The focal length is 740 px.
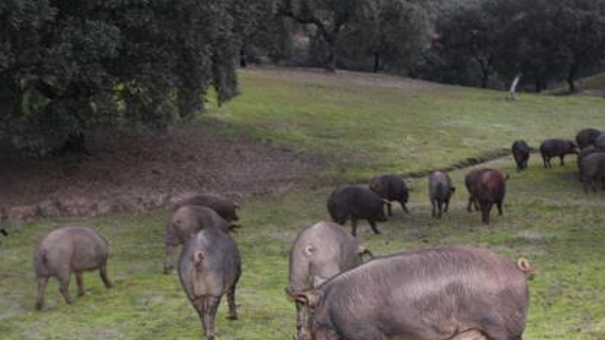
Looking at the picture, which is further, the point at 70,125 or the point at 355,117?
the point at 355,117

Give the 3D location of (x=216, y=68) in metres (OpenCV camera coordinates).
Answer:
(-3.50, -4.13, 30.66)

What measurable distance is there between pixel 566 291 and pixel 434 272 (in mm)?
5992

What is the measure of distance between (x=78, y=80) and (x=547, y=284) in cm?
1766

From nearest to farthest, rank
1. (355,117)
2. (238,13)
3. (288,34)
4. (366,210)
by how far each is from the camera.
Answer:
1. (366,210)
2. (238,13)
3. (355,117)
4. (288,34)

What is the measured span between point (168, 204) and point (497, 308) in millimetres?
19638

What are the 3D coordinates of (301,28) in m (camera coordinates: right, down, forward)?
(-0.03, -12.76, 67.06)

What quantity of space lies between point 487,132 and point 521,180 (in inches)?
512

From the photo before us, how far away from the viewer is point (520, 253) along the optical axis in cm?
1679

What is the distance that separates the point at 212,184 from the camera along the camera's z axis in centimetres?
2887

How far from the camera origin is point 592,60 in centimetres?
7059

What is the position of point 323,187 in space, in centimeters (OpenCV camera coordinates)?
(84, 69, 2921)

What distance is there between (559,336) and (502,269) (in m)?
2.87

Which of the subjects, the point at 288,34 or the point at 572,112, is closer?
the point at 572,112

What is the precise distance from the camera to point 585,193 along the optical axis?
25560mm

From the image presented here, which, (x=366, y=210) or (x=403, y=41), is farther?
(x=403, y=41)

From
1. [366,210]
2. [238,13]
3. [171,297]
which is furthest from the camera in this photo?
[238,13]

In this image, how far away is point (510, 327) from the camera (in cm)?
776

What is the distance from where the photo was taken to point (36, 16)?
23902 millimetres

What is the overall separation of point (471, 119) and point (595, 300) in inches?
1360

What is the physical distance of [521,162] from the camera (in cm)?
3168

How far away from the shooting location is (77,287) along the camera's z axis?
15474 mm

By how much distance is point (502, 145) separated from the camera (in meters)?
38.2
